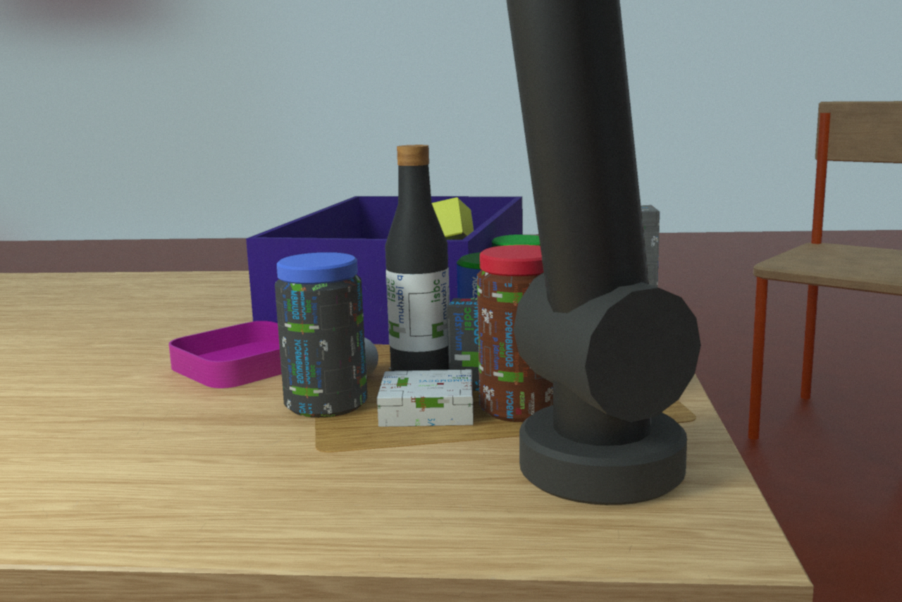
Seen from the camera, the jar at pixel (321, 334) lies at a depth of 0.780 metres.
Seen from the camera, the box at pixel (425, 398) lies at a depth of 0.771 metres.
Seen from the camera, the bottle at pixel (416, 271) lies at a depth of 0.837 metres.
Seen from the camera, the tray at pixel (227, 349) lies at a depth of 1.008 metres.
Seen from the camera, the spot at (541, 489) lies at a depth of 0.650 metres.
Seen from the camera, the spot at (509, 433) lies at a depth of 0.758 metres.
As far as I can tell, the spot at (579, 257) is 0.607 metres from the camera.
The distance from the camera to the spot at (891, 244) is 4.908 metres.
